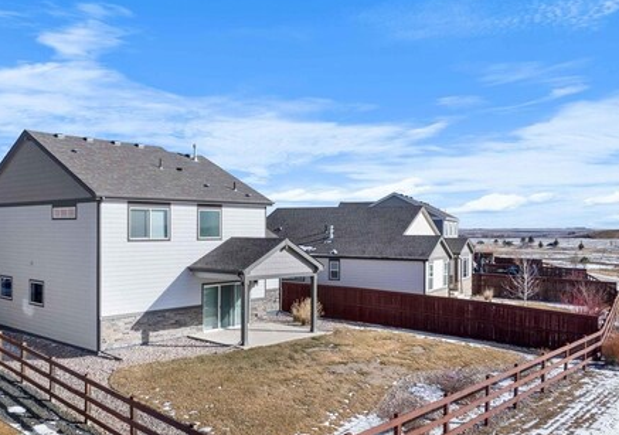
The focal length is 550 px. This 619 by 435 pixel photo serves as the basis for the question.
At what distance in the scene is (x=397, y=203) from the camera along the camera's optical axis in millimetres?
52827

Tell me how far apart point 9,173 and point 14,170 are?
1.89 ft

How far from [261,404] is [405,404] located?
368cm

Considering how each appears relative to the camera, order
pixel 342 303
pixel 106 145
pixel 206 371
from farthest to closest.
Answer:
pixel 342 303 → pixel 106 145 → pixel 206 371

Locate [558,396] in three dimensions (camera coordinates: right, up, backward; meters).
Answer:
(6.68, -4.80, -14.70)

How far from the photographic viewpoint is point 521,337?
22.4 metres

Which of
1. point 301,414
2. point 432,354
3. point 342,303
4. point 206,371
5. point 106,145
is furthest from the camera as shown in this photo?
point 342,303

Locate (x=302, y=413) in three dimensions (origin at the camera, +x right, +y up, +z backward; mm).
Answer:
(-174, -4755, -13060)

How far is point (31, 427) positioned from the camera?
37.9 feet

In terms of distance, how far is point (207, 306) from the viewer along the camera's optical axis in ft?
74.3

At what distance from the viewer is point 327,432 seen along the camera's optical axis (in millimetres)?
11868

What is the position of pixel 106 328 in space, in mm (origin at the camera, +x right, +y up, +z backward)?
(-7131, -3896, -18809)

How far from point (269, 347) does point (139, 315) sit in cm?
500

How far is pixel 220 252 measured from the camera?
22579mm

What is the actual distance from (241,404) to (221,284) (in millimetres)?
10116

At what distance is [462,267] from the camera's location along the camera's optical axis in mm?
36259

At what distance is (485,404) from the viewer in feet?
42.1

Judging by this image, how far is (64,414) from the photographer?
40.7 ft

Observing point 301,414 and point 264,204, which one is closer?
point 301,414

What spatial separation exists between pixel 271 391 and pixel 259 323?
1059 centimetres

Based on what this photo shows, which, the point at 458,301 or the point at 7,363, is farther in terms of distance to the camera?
the point at 458,301

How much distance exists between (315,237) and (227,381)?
1985cm

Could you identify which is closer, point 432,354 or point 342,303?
point 432,354
